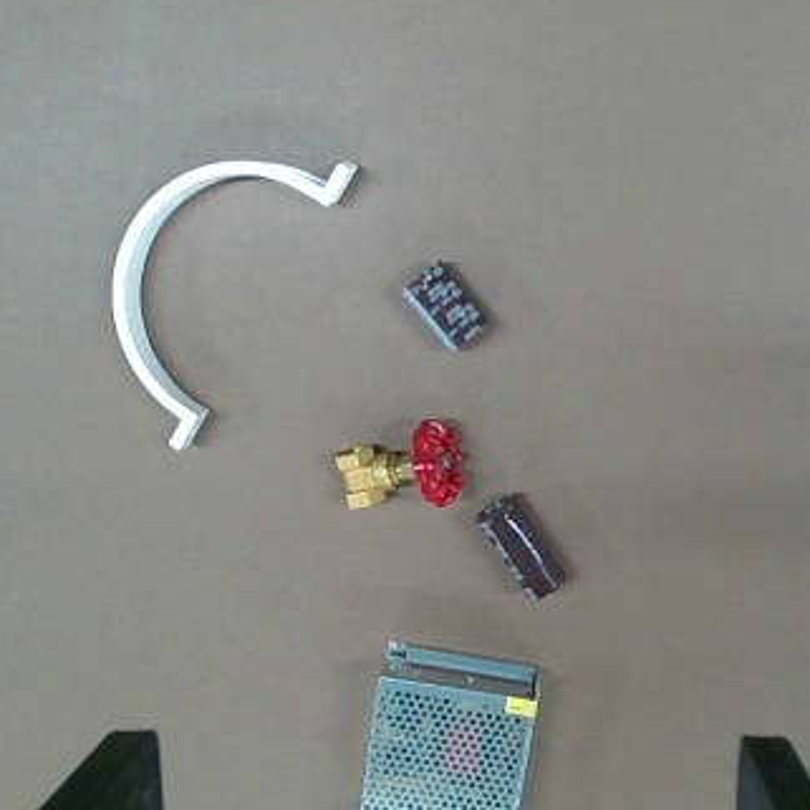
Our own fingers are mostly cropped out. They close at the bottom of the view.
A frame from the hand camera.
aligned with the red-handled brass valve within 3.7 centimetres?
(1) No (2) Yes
(1) No
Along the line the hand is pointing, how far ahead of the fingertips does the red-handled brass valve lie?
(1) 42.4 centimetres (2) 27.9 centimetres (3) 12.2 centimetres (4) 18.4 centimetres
(1) 42.4 centimetres
